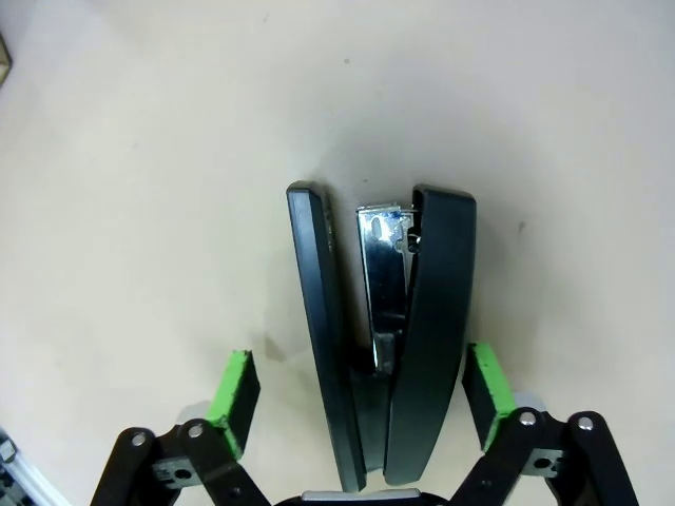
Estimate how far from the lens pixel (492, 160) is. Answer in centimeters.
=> roughly 13.0 cm
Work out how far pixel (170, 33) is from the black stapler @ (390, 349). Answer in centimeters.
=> roughly 15.4 cm
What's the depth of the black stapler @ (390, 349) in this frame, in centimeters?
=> roughly 12.5 cm
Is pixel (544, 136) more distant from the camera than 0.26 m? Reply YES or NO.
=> NO
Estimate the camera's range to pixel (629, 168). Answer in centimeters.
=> roughly 12.2 cm
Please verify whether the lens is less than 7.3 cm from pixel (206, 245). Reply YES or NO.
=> NO
